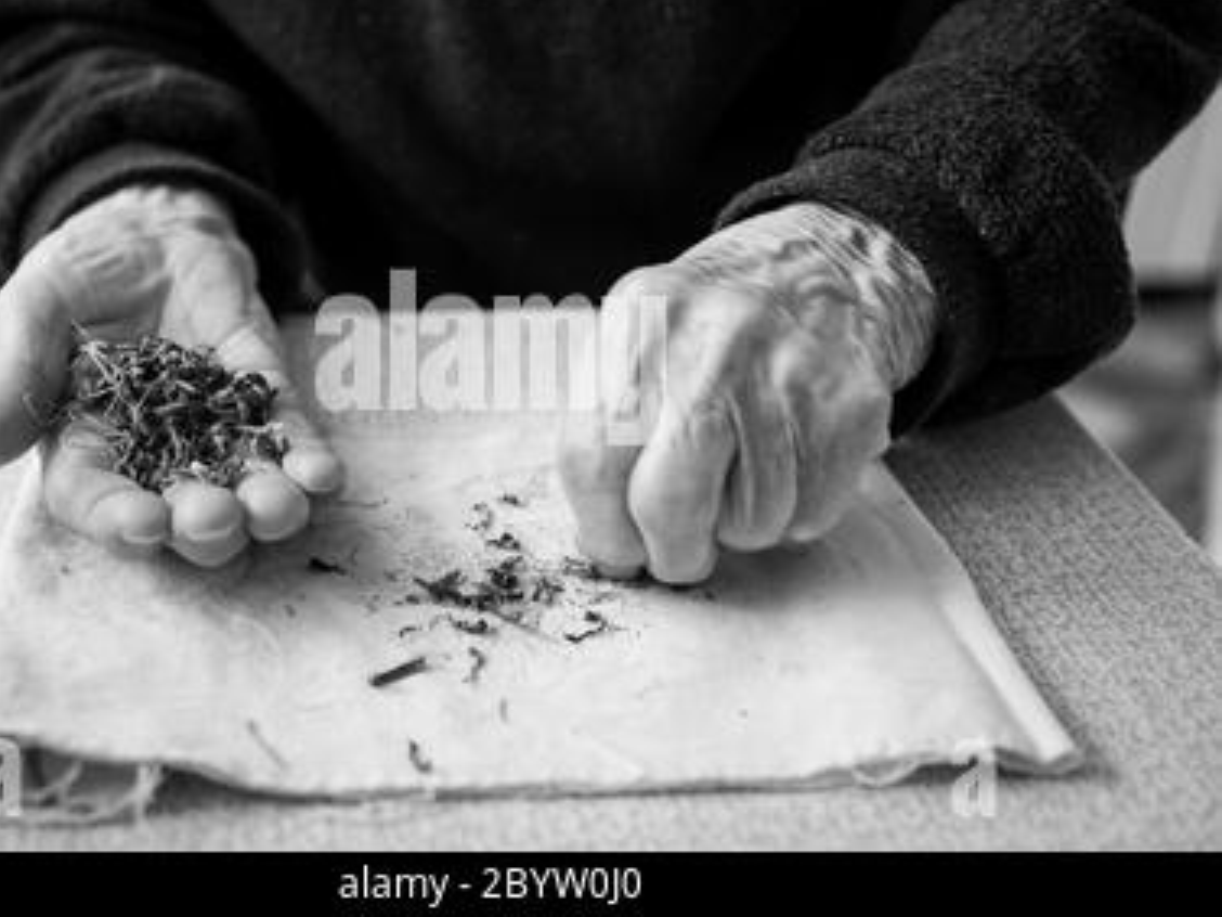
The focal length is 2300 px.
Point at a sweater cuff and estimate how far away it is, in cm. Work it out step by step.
Position in the image: (177, 173)
Edges: (56, 177), (300, 239)
Apparent size = √((300 − 56)² + (239 − 177)²) = 252 px
Actual size ≈ 9.4 cm
Distance = focal length × actual size ÷ apparent size = 2300 × 9.4 ÷ 252 = 85.8 cm
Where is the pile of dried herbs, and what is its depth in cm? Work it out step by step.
Position in the image: (173, 411)
Edges: (69, 375), (284, 450)
Apparent size = √((284 − 69)² + (450 − 375)²) = 228 px
Actual size ≈ 7.3 cm
Distance = focal length × actual size ÷ apparent size = 2300 × 7.3 ÷ 228 = 73.6 cm
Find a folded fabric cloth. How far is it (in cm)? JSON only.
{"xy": [472, 648], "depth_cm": 68.3}
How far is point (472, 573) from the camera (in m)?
0.718
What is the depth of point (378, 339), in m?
0.860
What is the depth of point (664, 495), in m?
0.687
